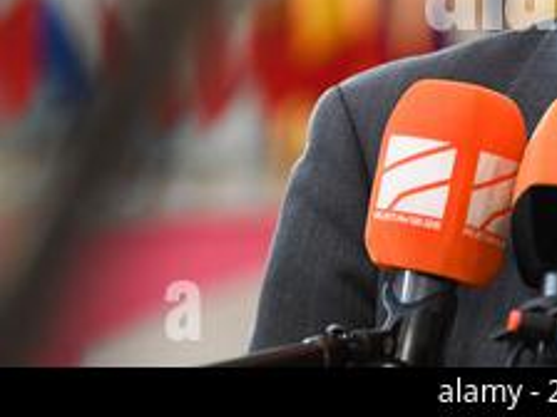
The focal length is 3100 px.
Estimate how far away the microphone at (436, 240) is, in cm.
143.1
